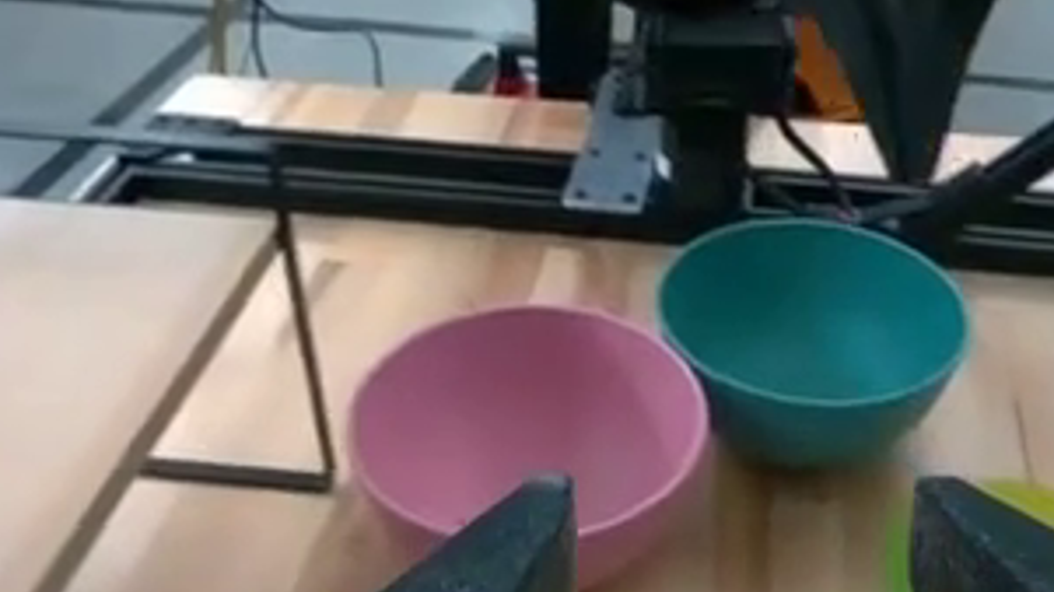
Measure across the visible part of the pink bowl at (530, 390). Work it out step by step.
Physical size ≈ 14.8 cm
Edge pixels: (357, 389), (693, 473)
Size in pixels = √((693 - 357)² + (473 - 389)²) = 346 px
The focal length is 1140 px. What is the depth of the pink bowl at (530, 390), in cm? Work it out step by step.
Distance from the camera = focal length × physical size / size in pixels = 1140 × 14.8 / 346 = 48.8 cm
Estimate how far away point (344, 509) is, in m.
0.53
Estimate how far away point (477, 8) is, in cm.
304.4
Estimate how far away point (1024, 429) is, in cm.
58.5
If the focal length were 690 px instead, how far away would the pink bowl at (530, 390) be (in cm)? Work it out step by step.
Distance from the camera = focal length × physical size / size in pixels = 690 × 14.8 / 346 = 29.5 cm
